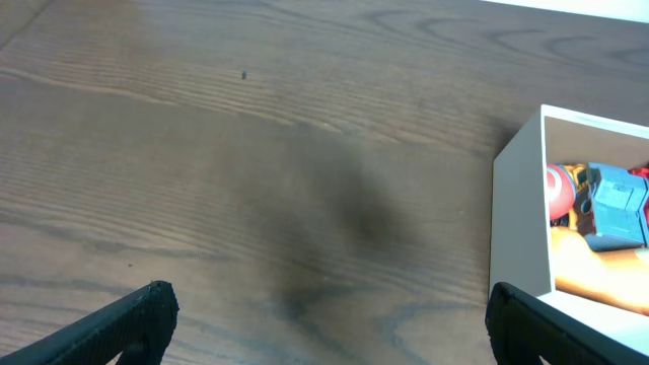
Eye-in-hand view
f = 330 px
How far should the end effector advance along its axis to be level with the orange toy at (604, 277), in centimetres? Roughly 14.3 cm.
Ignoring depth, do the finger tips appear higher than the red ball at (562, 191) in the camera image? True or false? False.
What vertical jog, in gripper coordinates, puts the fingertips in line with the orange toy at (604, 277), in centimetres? Shift 12.2 cm down.
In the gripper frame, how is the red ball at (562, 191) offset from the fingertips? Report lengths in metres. It's 0.226 m to the right, 0.073 m down and 0.208 m forward.
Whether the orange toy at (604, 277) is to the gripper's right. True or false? true
